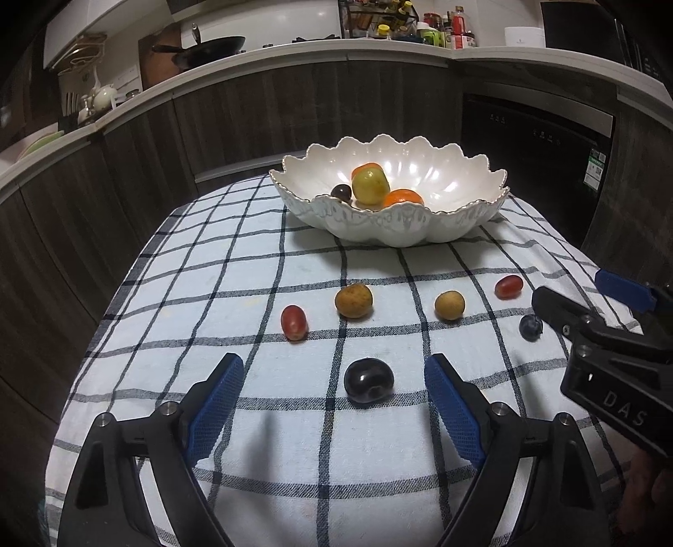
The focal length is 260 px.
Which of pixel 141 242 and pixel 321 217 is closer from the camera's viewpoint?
pixel 321 217

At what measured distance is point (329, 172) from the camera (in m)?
0.364

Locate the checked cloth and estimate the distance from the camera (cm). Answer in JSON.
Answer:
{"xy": [236, 269], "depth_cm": 25.2}

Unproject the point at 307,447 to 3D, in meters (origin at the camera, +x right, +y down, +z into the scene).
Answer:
(-0.014, 0.090, 0.124)

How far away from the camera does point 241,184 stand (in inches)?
17.50

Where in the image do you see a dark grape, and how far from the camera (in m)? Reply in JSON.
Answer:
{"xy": [369, 381], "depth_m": 0.132}

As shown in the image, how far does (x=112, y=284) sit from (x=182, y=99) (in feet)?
2.354

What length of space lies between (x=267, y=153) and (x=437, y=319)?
0.827 metres

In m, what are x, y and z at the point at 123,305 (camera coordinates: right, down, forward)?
(-0.239, 0.022, 0.223)

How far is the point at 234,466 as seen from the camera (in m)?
0.115

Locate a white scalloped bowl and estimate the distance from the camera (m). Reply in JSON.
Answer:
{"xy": [390, 226], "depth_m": 0.197}

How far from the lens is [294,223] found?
1.025ft

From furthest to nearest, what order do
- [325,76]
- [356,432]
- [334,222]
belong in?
[325,76] → [334,222] → [356,432]

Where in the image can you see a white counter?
[294, 55]

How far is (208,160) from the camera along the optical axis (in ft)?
2.493

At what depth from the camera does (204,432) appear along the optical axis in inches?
2.65

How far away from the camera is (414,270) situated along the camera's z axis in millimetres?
229

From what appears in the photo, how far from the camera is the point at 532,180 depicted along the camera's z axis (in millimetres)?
484

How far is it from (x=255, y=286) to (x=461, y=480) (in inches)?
8.68

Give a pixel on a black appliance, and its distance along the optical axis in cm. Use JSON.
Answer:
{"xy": [535, 168], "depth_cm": 45.8}

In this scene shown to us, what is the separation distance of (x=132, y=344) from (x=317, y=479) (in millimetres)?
199

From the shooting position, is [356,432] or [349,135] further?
[349,135]
